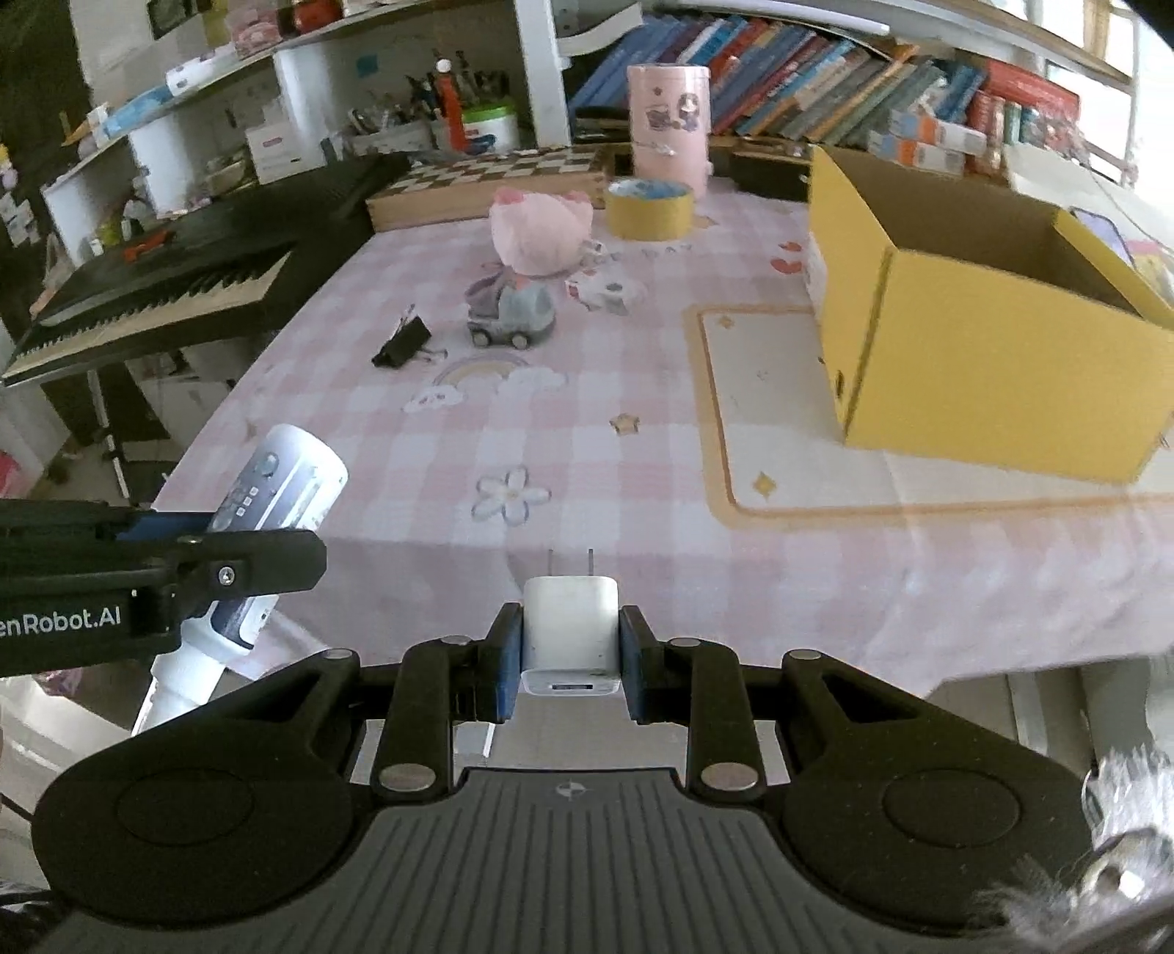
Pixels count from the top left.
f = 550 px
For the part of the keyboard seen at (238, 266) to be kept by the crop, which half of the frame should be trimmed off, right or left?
right
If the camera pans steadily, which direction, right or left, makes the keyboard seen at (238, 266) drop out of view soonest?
right
